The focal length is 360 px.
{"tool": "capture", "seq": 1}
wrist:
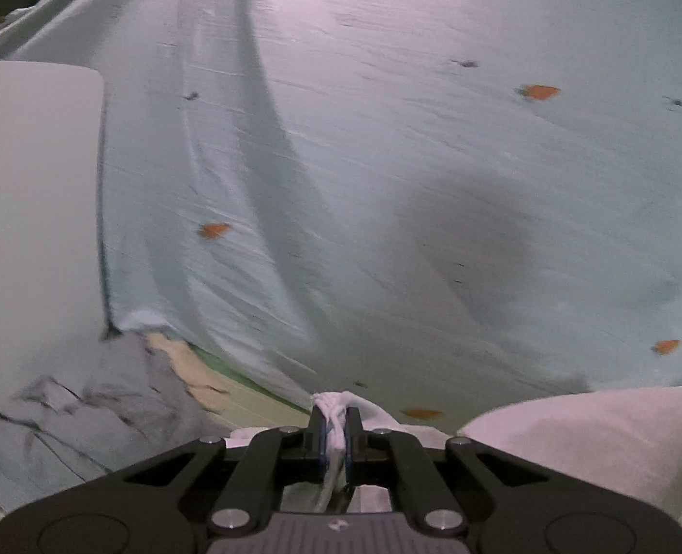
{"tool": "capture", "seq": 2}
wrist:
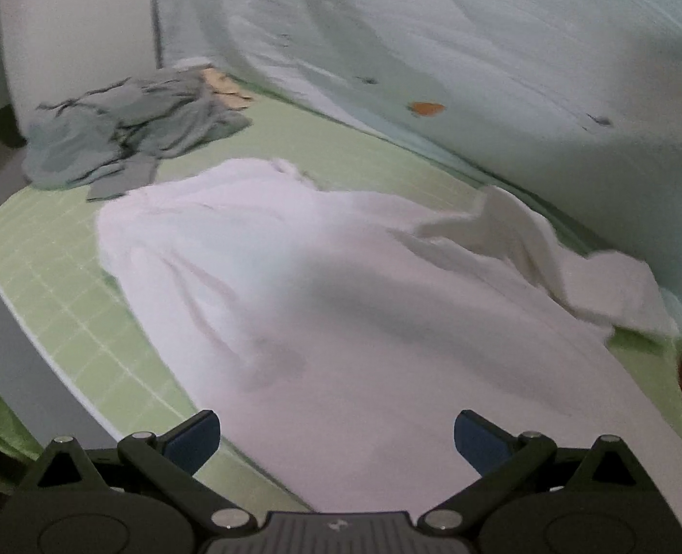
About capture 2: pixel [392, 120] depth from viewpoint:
62 centimetres
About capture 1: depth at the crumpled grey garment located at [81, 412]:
36 centimetres
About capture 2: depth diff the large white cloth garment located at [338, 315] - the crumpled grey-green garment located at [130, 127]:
-14 centimetres
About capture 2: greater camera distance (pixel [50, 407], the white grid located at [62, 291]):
The white grid located at [62, 291]
